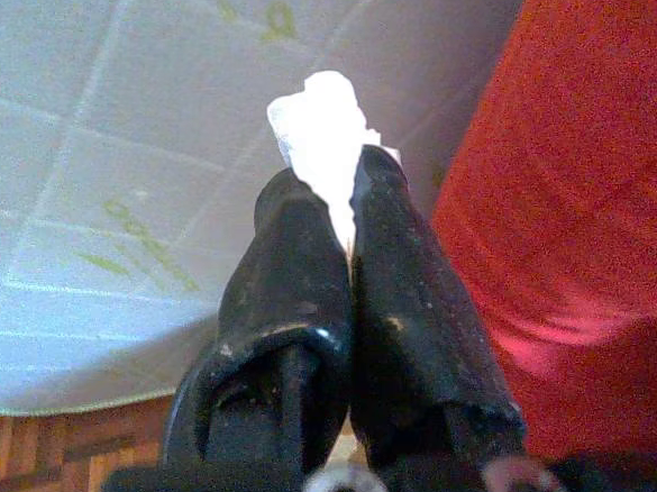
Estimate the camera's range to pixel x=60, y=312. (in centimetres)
roughly 47.2 cm
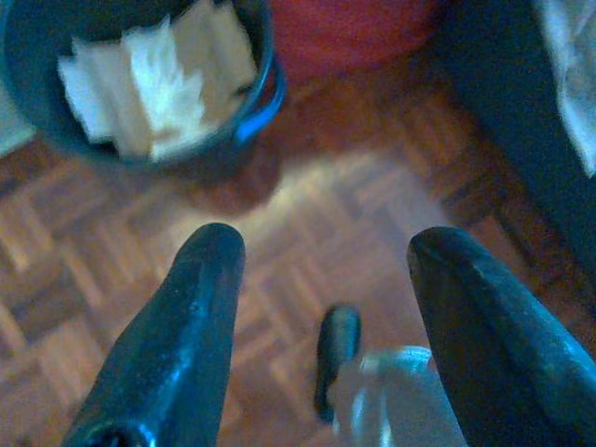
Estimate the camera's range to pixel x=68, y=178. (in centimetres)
roughly 65.9 cm
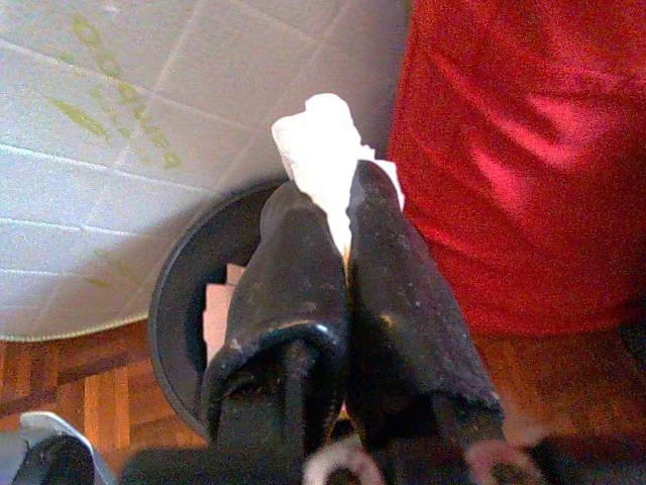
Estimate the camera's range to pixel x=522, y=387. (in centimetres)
roughly 57.3 cm
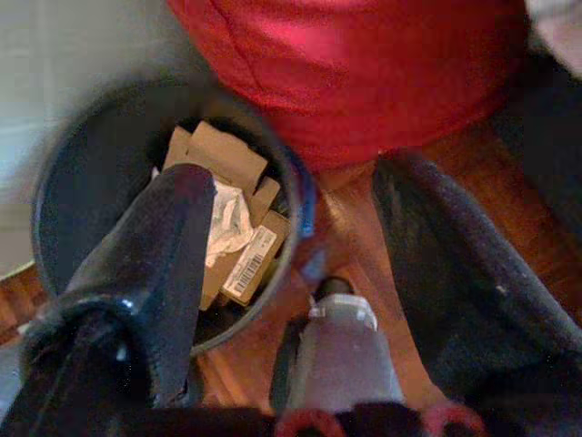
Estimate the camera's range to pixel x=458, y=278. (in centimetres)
roughly 6.1 cm
